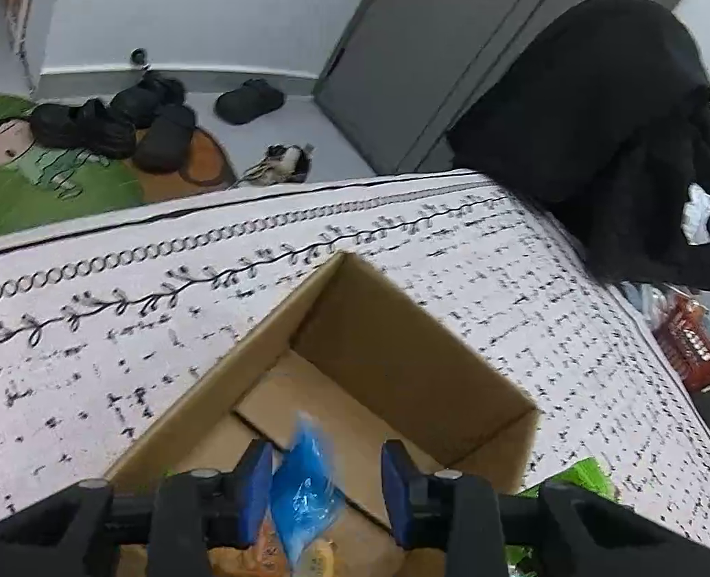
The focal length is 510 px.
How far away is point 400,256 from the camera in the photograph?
1.581 feet

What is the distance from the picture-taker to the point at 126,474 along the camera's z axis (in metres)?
0.166

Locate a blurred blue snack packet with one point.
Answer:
[306,493]

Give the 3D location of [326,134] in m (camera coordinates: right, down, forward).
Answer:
(-0.084, -0.482, 1.545)

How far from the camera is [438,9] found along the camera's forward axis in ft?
4.176

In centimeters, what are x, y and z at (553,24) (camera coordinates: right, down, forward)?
(32.9, -43.9, 71.3)

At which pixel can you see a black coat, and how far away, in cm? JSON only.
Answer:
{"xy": [609, 134], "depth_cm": 57.1}

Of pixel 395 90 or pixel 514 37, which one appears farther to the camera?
pixel 395 90

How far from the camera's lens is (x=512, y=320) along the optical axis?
49.4 centimetres

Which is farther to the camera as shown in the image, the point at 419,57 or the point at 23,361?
the point at 419,57

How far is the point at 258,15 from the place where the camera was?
4.201ft

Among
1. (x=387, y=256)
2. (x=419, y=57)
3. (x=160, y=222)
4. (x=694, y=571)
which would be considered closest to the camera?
(x=694, y=571)

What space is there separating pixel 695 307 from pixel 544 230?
29.6 centimetres

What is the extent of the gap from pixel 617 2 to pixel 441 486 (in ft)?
2.630

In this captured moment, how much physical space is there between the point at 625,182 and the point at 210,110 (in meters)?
1.130

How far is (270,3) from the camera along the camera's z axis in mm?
1268

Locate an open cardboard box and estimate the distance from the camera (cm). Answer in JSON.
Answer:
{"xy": [389, 345], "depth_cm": 31.4}

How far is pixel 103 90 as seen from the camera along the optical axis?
44.78 inches

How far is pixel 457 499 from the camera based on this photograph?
9.0cm

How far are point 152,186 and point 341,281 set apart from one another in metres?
0.872
